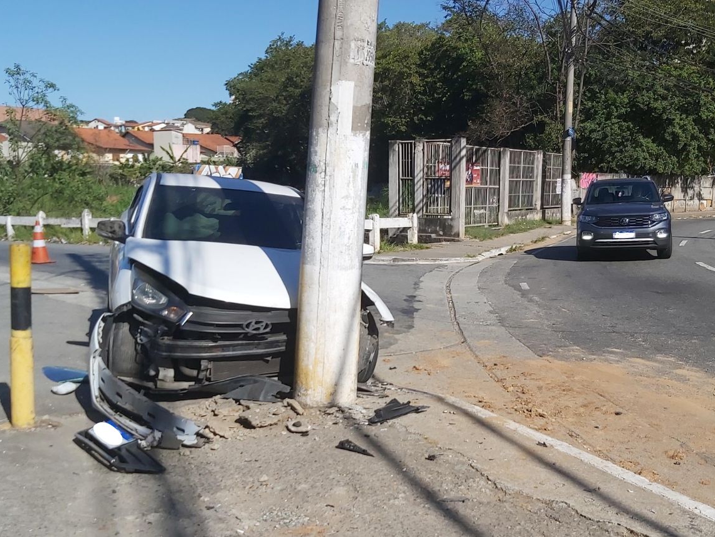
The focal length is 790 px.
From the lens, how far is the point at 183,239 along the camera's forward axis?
21.0 ft

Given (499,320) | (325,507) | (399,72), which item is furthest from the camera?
(399,72)

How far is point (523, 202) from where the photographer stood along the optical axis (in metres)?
27.4

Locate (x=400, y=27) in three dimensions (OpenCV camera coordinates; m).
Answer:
(4.17, -23.35, 76.46)

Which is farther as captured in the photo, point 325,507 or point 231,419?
point 231,419

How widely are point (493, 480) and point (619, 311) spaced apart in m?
6.62

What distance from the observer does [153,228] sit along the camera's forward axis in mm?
6497

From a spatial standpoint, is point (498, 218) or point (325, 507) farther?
point (498, 218)

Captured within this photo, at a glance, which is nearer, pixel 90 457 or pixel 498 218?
pixel 90 457

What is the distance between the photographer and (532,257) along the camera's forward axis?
696 inches

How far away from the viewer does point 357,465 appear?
4387 mm

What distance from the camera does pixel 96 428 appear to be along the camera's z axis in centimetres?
474

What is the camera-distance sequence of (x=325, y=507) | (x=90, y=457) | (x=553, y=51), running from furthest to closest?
(x=553, y=51) > (x=90, y=457) > (x=325, y=507)

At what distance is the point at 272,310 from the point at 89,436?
4.53 feet

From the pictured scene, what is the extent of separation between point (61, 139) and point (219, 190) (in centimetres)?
2580

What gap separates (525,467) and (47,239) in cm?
2001

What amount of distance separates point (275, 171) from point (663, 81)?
29702 millimetres

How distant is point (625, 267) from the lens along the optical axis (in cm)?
1485

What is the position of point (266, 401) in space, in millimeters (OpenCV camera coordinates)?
(-603, 874, 5189)

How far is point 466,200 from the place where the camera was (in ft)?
73.7

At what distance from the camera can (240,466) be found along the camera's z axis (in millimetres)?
4415

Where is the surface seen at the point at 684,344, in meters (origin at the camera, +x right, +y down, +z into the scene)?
(3.42, 0.79, 8.22)

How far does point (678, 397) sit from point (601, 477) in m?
2.31
